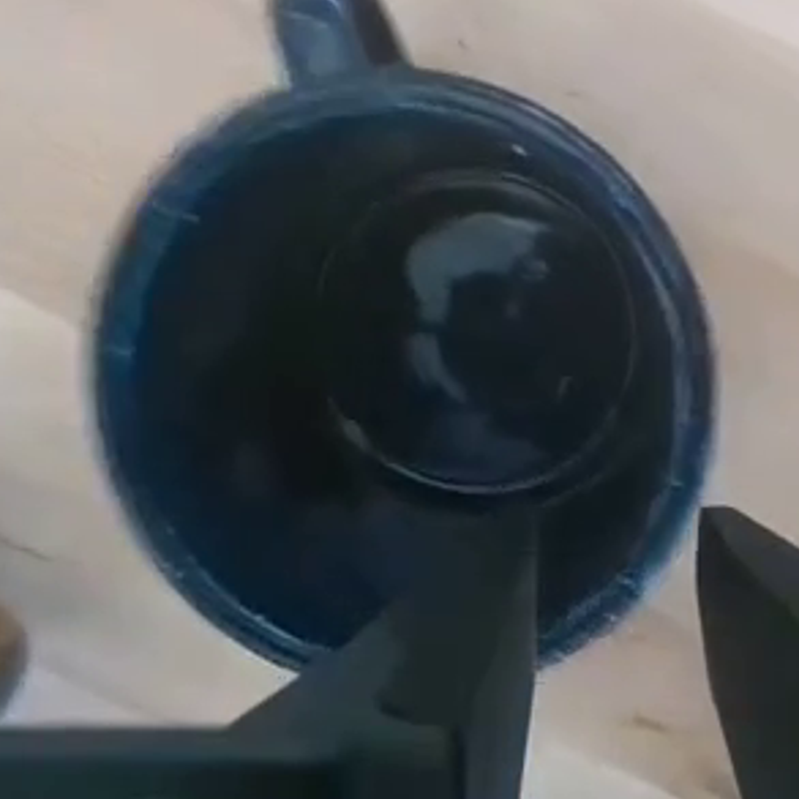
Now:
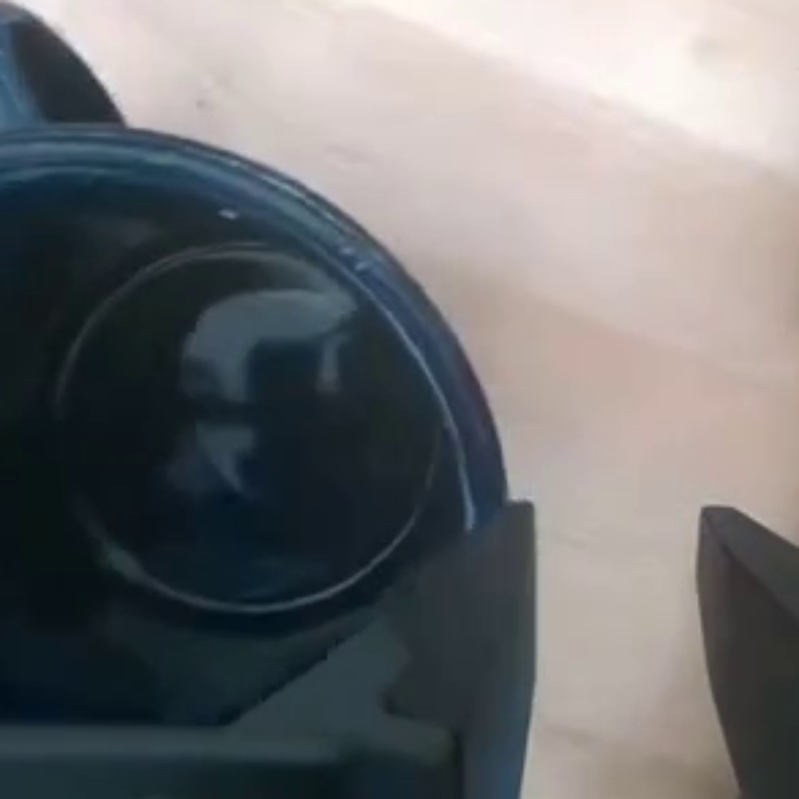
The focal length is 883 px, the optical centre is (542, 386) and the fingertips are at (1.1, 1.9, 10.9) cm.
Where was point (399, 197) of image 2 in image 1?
[628, 142]
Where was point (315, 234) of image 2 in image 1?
[591, 175]
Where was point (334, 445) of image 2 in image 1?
[536, 351]
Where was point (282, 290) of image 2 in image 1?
[511, 214]
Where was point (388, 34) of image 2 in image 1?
out of view
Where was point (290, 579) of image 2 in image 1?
[493, 467]
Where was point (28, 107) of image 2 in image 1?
[358, 50]
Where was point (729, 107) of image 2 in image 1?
out of view
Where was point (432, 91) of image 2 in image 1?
[669, 47]
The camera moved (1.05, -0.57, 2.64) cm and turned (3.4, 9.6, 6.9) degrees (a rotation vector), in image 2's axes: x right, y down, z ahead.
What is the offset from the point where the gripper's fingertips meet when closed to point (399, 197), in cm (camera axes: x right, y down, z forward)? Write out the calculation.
Match in image 1: (628, 142)
Lens distortion: small
With the camera's turn undone = (628, 142) rotated by (-3.4, -9.6, -6.9) degrees = (453, 198)
Parallax in x = 453 − 399 = 54 px
Pixels from centre = 453 − 542 = -89 px
Depth = (focal length × move right − pixels from centre × move ahead) / parallax = (883 × 1.05 − (-89) × 2.64) / 54 = (927.15 − (-234.96)) / 54 = 1162.11 / 54 = 21.5 cm
Right of the camera = (x − centre x) × depth / focal length = (399 − 542) × 21.5 / 883 = -3.5 cm
Down from the camera = (y − centre y) × depth / focal length = (197 − 386) × 21.5 / 883 = -4.6 cm
From the fingertips = (right, down, depth) − fingertips = (-3.5, -4.6, 21.5) − (1.1, 1.9, 10.9) = (-4.6, -6.5, 10.6) cm
Between the fingers? no
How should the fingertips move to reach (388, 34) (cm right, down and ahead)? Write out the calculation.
Match in image 1: out of view, so can't triangulate
Depth by eye ≈ 20.3 cm
Right of the camera = (x − centre x) × depth / focal length = (388 − 542) × 20.3 / 883 = -3.5 cm
Down from the camera = (y − centre y) × depth / focal length = (34 − 386) × 20.3 / 883 = -8.1 cm
From the fingertips = (right, down, depth) − fingertips = (-3.5, -8.1, 20.3) − (1.1, 1.9, 10.9) = (-4.6, -10.0, 9.4) cm
Between the fingers? no
